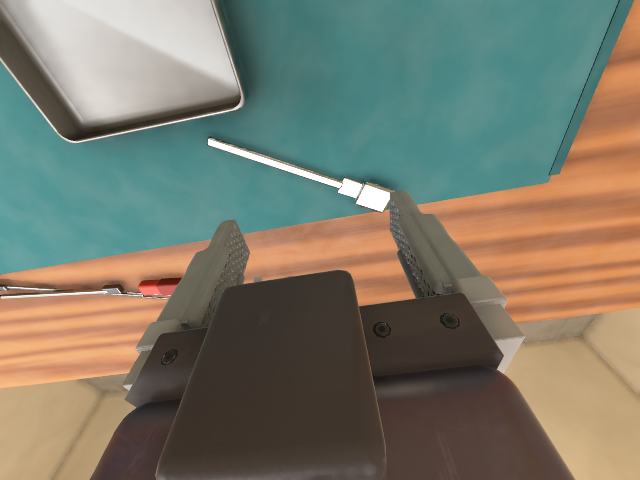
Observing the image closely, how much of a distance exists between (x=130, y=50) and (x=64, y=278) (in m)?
0.307

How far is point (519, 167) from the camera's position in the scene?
244mm

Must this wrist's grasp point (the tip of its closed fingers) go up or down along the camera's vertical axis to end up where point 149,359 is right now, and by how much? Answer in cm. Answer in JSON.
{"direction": "down", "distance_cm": 4.5}

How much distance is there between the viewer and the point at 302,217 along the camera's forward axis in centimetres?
27.0

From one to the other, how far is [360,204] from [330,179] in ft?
0.132

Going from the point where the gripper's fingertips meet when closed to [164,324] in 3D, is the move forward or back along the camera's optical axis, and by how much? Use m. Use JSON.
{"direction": "back", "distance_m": 0.066}

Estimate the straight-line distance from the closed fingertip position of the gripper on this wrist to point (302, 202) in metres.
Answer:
0.107

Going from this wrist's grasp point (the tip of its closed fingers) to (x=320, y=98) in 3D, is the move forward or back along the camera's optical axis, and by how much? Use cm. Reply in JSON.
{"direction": "forward", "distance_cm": 4.5}

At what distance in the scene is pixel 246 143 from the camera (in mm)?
222

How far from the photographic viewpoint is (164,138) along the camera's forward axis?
21.7cm

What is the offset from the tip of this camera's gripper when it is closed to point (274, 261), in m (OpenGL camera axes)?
(-0.055, -0.038, -0.158)

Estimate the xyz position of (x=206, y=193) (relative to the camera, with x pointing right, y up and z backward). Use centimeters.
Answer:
(-11.5, 4.7, -25.0)

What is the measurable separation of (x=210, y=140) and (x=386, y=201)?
17.4cm

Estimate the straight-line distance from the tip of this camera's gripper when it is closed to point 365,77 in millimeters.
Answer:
130

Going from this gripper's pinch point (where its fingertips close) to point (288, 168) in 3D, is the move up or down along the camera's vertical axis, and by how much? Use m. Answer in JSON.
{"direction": "up", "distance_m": 0.057}

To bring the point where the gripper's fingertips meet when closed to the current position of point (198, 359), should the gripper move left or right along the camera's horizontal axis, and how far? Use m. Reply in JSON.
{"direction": "left", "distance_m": 0.019}

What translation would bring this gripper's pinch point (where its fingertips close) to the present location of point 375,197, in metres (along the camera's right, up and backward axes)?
(0.059, 0.033, -0.090)

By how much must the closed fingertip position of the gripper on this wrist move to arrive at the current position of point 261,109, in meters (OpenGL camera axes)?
(-0.045, 0.099, -0.048)

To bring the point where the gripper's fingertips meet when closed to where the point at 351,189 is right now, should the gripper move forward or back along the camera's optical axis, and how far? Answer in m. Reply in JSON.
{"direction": "forward", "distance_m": 0.090}

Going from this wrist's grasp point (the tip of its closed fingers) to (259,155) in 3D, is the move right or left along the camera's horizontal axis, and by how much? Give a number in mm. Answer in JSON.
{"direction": "left", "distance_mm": 52}
